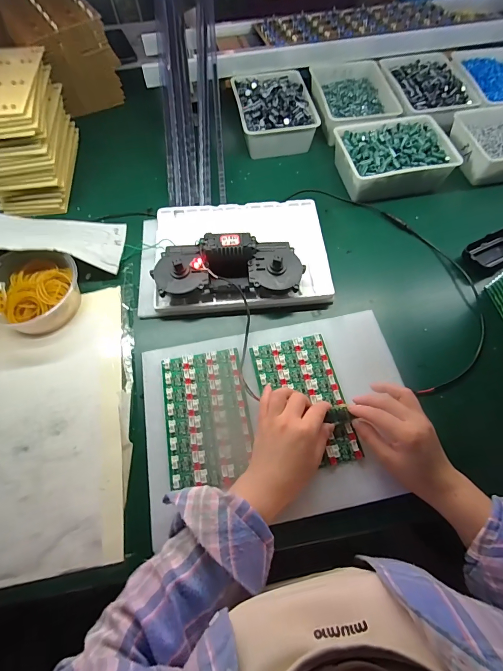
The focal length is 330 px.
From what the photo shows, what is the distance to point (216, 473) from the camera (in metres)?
0.404

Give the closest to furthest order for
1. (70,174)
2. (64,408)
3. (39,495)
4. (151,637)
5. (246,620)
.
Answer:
(246,620) < (151,637) < (39,495) < (64,408) < (70,174)

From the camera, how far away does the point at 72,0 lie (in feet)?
2.195

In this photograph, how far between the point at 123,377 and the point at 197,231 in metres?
0.263

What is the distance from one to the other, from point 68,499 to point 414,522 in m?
0.502

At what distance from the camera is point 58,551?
38.4 cm

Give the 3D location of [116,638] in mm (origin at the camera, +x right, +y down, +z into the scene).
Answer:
(-117, 261, 288)

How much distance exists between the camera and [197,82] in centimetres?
66.6

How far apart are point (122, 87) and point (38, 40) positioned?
0.170m

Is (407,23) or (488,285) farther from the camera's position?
(407,23)

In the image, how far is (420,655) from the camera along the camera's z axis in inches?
8.15

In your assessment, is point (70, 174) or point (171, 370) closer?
point (171, 370)

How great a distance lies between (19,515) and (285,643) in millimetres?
346

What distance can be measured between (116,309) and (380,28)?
32.24 inches

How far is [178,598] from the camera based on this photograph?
30.4cm

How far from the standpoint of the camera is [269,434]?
374mm

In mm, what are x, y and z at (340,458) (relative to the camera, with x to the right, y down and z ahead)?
(111, 153, 412)

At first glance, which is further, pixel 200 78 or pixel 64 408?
pixel 200 78

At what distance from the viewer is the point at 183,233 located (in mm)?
552

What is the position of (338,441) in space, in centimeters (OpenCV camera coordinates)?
(11.1, 13.4, 42.2)

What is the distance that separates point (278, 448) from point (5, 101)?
24.85 inches

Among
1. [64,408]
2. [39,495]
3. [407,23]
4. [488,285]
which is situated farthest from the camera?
[407,23]

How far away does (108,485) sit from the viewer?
0.411 meters
